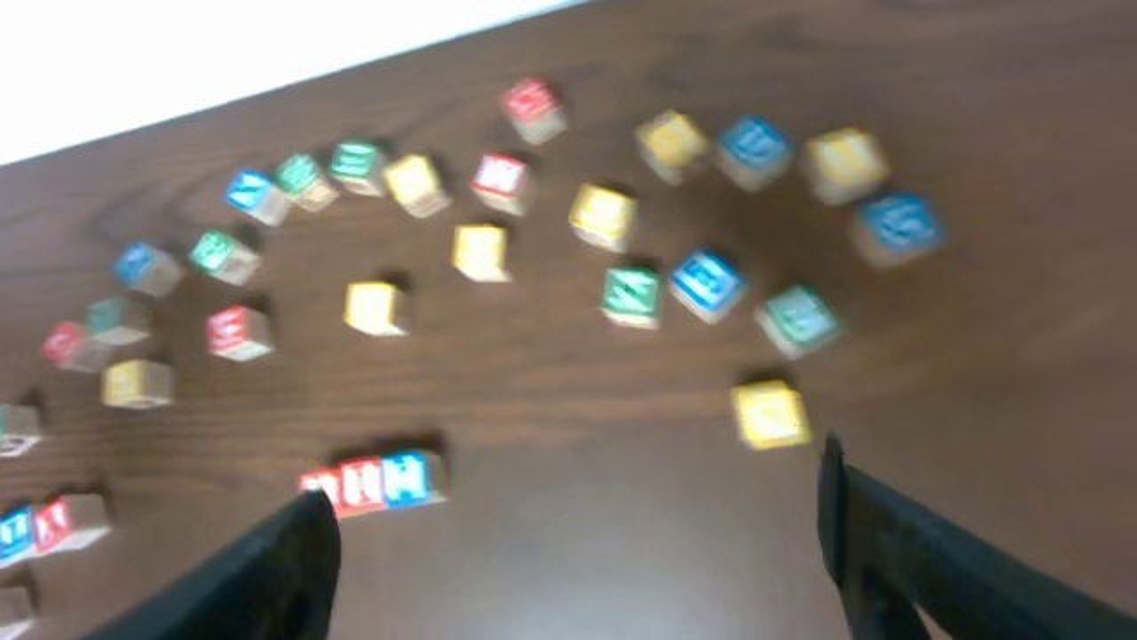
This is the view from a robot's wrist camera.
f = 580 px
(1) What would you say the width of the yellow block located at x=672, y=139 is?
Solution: Best guess: 0.033 meters.
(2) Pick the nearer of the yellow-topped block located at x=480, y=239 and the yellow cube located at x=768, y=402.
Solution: The yellow cube, it seems.
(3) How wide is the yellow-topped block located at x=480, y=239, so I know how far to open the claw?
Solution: 0.038 meters, roughly.
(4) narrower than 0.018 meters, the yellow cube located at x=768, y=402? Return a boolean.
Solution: False
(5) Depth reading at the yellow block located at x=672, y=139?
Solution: 0.395 meters or so.
